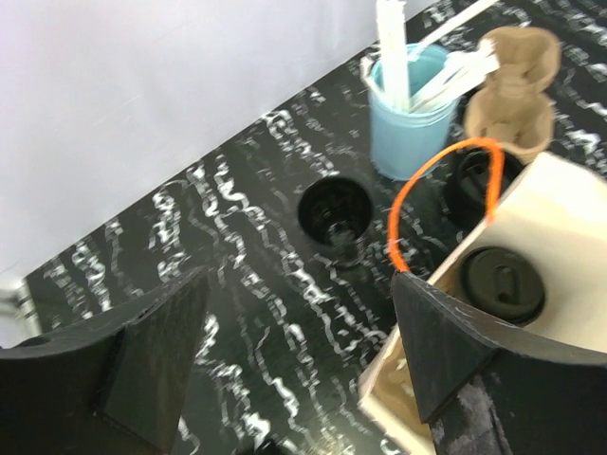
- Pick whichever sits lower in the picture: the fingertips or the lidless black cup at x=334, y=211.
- In the picture, the fingertips appear lower than the lidless black cup at x=334, y=211.
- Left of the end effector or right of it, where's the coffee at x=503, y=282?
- From what I can see, right.
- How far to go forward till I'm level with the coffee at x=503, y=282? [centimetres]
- 11.9 cm more.
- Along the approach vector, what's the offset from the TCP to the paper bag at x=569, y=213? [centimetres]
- About 11.1 cm.
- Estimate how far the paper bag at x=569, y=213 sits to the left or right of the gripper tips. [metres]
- Something like 0.204 m right.
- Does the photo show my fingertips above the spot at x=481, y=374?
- Yes.
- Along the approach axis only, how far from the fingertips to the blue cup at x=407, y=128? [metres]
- Close to 0.294 m.
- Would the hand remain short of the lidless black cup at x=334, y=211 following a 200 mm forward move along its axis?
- Yes
